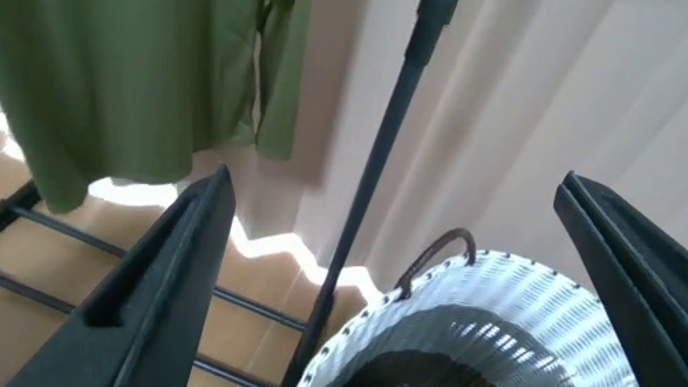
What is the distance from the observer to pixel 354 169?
0.894 m

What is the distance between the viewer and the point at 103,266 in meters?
0.872

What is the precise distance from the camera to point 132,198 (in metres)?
1.002

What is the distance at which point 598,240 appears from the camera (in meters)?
0.152
